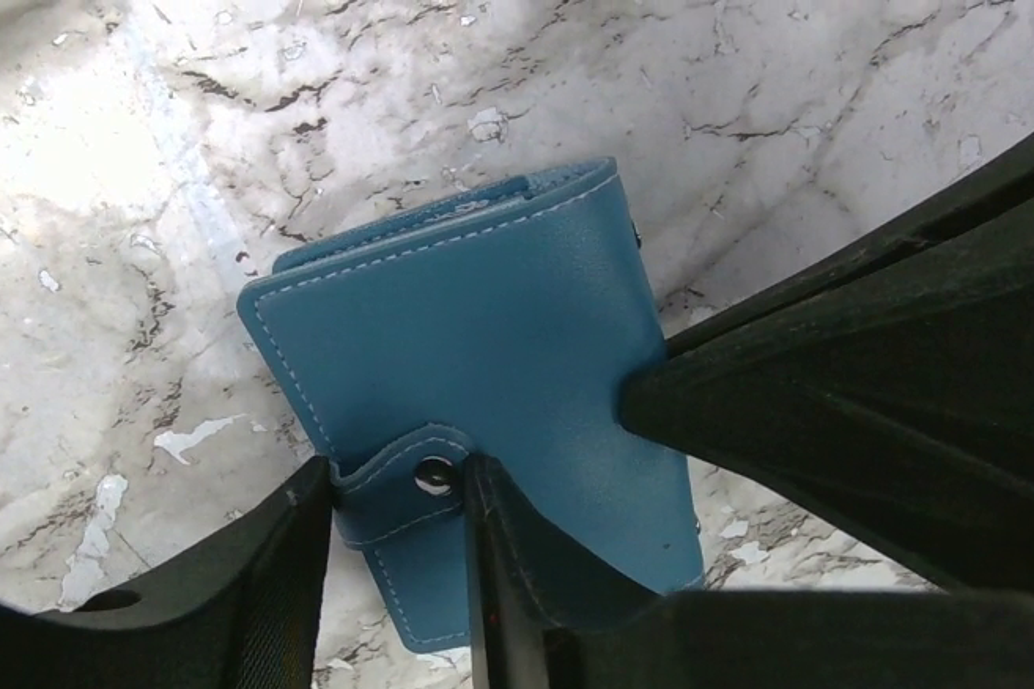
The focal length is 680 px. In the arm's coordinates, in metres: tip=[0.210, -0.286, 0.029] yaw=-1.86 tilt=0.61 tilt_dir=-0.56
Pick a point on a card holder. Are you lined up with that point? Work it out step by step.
Card holder: pixel (498, 348)
Spot straight below the gripper: (398, 470)
Offset right in the image: about 0.018 m
Offset up in the image: about 0.029 m
Image right, in the arm's axes = (cos(yaw), sin(yaw)) = (cos(-1.86), sin(-1.86)) = (-0.285, -0.958)
Image up, in the arm's axes = (-sin(yaw), cos(yaw)) = (0.958, -0.285)
Move = offset right * image right + offset up * image up = 0.018 * (-0.285, -0.958) + 0.029 * (0.958, -0.285) = (0.023, -0.026) m
New position = tip + move = (0.210, -0.286) + (0.023, -0.026) = (0.233, -0.312) m
Distance to move = sqrt(0.023^2 + (-0.026)^2) = 0.035 m
Lined up (within 0.02 m)? 0.035 >= 0.02, so no
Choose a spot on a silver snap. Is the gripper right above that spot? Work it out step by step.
Silver snap: pixel (435, 469)
Spot straight below the gripper: (398, 470)
Offset right in the image: about 0.006 m
Offset up in the image: about 0.003 m
Image right, in the arm's axes = (cos(yaw), sin(yaw)) = (cos(-1.86), sin(-1.86)) = (-0.285, -0.958)
Image up, in the arm's axes = (-sin(yaw), cos(yaw)) = (0.958, -0.285)
Move = offset right * image right + offset up * image up = 0.006 * (-0.285, -0.958) + 0.003 * (0.958, -0.285) = (0.001, -0.007) m
New position = tip + move = (0.210, -0.286) + (0.001, -0.007) = (0.211, -0.293) m
Distance to move = sqrt(0.001^2 + (-0.007)^2) = 0.007 m
Lined up (within 0.02 m)? 0.007 < 0.02, so yes
